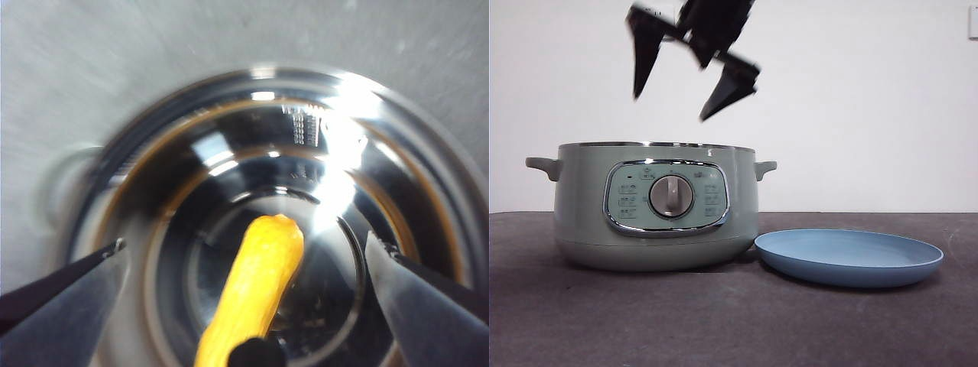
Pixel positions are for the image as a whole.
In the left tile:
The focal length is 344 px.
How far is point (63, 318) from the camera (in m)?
0.090
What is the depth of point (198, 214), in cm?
26.0
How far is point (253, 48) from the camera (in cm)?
38.1
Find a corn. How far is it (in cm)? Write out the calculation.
Position in the image: (256, 286)
Edge pixels: (224, 285), (277, 306)
Apparent size = √((277 − 224)² + (306 − 285)²) = 57 px
True size ≈ 3.6 cm
Depth = focal length × true size ÷ apparent size = 344 × 3.6 ÷ 57 = 21.7 cm
